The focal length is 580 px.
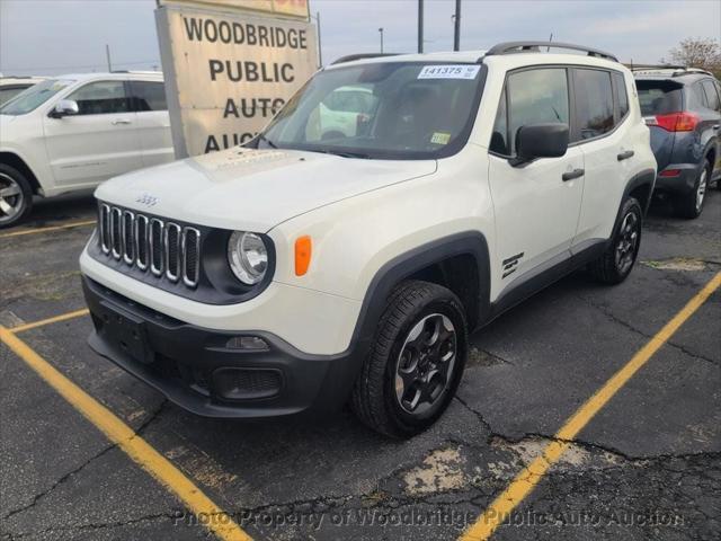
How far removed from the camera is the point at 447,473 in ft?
8.63

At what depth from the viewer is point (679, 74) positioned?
7.11m

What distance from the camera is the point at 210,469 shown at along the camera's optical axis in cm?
268

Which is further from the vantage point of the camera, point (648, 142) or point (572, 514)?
point (648, 142)

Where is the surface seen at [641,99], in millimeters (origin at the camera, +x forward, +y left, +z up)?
(7102, -3426, 2080)

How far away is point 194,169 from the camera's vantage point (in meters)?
2.98

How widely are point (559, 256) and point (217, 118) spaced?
13.8 ft

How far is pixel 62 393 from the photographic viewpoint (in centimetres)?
334

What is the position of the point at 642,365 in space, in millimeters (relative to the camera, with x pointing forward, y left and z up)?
(3625, -1756, -592)

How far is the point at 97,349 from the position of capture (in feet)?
9.36

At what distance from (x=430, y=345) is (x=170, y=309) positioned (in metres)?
1.21

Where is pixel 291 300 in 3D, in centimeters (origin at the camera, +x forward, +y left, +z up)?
(217, 26, -11)

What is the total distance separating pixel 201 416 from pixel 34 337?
2.40 metres

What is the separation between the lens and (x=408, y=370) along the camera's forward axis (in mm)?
2701

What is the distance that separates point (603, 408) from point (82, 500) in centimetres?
259

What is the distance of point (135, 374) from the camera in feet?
8.59

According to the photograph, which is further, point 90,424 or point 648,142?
point 648,142

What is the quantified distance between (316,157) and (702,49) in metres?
18.0

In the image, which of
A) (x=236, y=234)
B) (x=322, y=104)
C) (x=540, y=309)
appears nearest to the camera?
(x=236, y=234)

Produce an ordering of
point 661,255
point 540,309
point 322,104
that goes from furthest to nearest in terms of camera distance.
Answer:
point 661,255, point 540,309, point 322,104

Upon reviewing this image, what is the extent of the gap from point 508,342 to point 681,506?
1.64 meters

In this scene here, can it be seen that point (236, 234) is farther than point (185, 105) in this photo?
No

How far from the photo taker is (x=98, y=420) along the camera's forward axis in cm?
307
